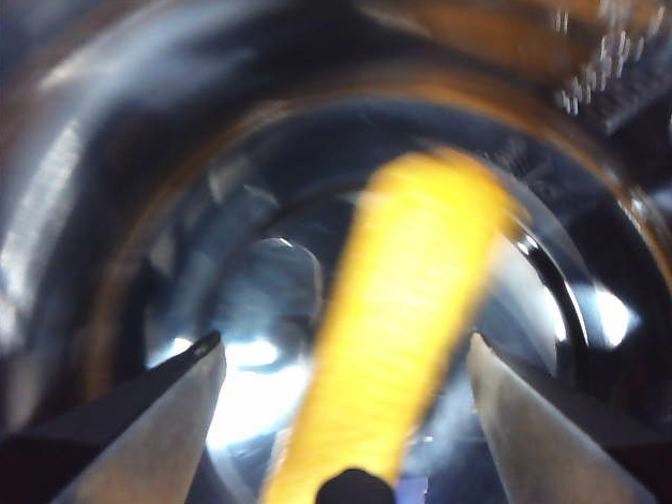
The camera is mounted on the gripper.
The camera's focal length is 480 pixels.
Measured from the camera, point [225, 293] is 19.9 cm away.
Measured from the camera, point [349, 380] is 12.8 cm away.
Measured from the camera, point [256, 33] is 14.1 cm away.
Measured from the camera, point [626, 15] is 11.0 cm away.
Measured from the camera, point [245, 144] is 17.4 cm away.
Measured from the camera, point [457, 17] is 13.0 cm away.
